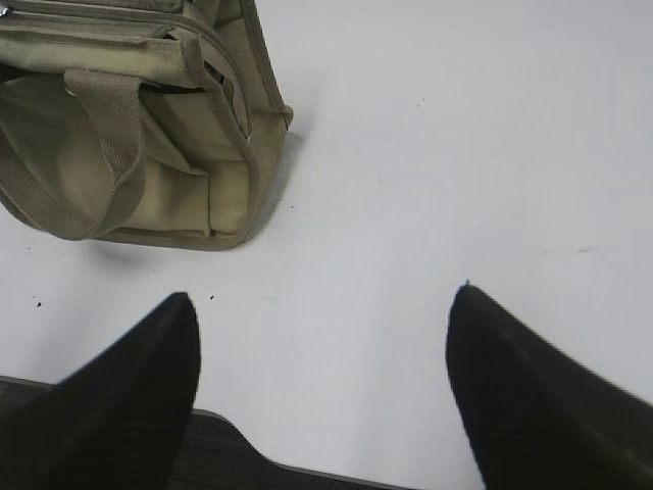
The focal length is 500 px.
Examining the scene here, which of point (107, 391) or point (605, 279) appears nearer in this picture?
point (107, 391)

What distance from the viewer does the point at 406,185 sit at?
0.430m

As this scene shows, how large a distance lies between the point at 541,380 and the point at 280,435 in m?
0.274

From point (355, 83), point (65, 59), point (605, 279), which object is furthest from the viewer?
point (355, 83)

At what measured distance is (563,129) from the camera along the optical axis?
447 mm

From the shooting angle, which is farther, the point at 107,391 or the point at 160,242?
the point at 160,242

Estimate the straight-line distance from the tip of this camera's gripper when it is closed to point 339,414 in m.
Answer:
0.226

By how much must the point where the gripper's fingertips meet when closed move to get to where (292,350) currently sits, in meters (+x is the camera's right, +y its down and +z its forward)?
(-0.025, 0.062, 0.233)

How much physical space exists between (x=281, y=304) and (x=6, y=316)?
0.220m

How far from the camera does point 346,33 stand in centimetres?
56.6

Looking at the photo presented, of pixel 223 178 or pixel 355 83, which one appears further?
pixel 355 83

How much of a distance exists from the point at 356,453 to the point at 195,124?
0.223 m

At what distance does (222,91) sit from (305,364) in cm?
18.9

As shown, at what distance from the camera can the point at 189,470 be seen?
31.6 cm

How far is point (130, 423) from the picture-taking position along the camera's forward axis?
3.27 inches

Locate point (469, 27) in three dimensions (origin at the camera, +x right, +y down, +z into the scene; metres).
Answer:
(0.153, -0.217, 0.548)

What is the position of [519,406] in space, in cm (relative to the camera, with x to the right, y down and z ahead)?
(3.1, 3.0, 8.3)

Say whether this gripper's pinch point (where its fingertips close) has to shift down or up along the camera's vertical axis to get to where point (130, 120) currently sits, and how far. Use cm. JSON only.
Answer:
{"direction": "up", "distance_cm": 7.9}

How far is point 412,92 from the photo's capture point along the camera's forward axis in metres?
0.498

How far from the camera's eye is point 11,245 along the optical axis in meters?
0.440

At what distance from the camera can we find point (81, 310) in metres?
0.394

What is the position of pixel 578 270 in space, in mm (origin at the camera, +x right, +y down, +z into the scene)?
(181, 32, 367)

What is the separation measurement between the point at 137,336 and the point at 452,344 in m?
0.069

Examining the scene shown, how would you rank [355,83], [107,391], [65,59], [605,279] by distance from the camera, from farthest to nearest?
[355,83], [605,279], [65,59], [107,391]

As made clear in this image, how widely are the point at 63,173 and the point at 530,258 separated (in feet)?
1.177

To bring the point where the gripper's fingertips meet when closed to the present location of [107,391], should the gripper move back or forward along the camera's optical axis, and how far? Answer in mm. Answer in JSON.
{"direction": "back", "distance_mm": 43}

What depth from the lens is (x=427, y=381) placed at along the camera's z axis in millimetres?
332
